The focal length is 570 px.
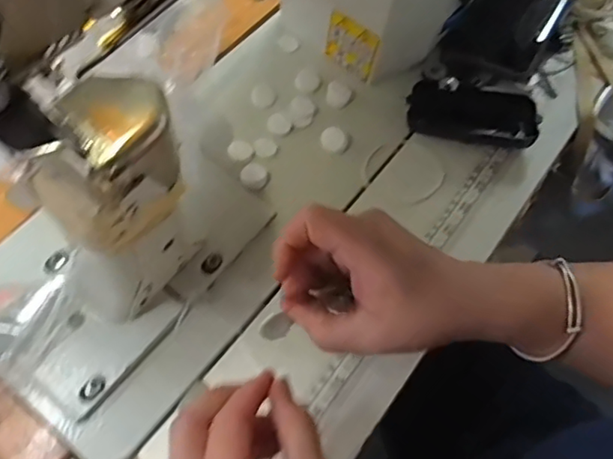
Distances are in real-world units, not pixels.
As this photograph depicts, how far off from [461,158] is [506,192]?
48 millimetres

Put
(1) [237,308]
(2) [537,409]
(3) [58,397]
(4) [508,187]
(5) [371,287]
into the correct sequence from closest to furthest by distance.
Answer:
(5) [371,287] < (3) [58,397] < (1) [237,308] < (4) [508,187] < (2) [537,409]

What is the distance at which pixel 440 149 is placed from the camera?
0.49 m

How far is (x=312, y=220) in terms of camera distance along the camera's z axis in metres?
0.30

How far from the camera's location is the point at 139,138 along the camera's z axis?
0.934 ft

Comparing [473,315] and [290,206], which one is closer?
[473,315]

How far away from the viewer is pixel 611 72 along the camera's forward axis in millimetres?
524

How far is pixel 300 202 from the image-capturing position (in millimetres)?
460

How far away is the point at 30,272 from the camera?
415 mm

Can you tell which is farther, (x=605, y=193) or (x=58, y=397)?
(x=605, y=193)

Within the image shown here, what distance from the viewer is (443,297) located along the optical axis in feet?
1.02

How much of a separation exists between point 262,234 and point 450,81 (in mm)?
224

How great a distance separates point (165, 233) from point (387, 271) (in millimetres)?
151

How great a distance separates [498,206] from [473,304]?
0.586 feet

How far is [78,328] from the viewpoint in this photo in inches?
15.83

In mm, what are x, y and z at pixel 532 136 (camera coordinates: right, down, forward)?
(189, -78, 468)

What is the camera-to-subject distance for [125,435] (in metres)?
0.39

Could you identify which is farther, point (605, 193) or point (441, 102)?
point (605, 193)

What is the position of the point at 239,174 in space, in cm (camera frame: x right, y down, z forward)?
(-5.4, -4.5, 46.3)

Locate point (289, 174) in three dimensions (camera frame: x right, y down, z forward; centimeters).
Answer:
(-1.4, -4.6, 47.4)

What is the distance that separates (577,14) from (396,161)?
0.841 feet

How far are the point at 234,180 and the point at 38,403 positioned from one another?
206 millimetres

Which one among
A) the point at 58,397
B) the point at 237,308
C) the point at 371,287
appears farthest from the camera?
the point at 237,308
